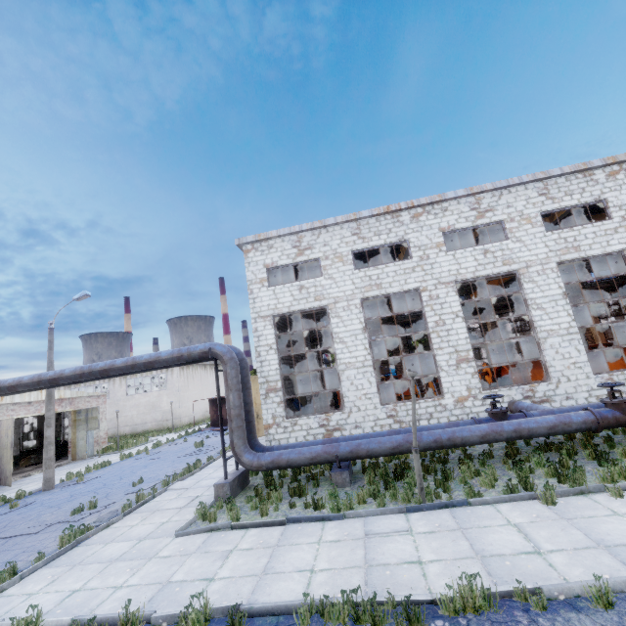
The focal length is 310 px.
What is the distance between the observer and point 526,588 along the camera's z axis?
14.7ft

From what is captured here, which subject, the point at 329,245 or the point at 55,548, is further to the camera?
the point at 329,245

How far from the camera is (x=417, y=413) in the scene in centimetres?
1406

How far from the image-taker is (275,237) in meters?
16.5

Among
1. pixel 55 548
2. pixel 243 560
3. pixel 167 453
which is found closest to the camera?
pixel 243 560

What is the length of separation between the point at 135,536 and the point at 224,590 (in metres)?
4.61

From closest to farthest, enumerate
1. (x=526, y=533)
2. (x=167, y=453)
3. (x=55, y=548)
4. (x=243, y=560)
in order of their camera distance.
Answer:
(x=526, y=533), (x=243, y=560), (x=55, y=548), (x=167, y=453)

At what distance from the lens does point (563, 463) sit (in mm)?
8688

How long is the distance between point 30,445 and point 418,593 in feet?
174

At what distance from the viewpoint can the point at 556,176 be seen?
1488 centimetres

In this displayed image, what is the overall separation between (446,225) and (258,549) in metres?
14.9

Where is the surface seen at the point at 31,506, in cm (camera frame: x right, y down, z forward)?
(-1221, 839, 1359)

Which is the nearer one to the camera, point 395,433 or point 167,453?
point 395,433

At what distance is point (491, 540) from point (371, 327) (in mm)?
26545

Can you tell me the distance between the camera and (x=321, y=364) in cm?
3331

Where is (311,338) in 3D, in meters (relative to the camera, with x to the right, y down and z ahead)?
(-0.15, 2.73, 32.94)

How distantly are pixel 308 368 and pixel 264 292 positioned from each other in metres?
14.1

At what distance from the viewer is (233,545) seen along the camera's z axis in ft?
24.1

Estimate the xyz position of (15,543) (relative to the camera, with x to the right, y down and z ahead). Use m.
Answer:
(-9.14, 7.07, 9.61)

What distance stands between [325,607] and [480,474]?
6.48m

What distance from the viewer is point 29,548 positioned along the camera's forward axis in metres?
9.05

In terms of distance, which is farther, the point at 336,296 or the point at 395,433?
the point at 336,296

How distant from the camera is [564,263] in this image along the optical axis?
1439 centimetres
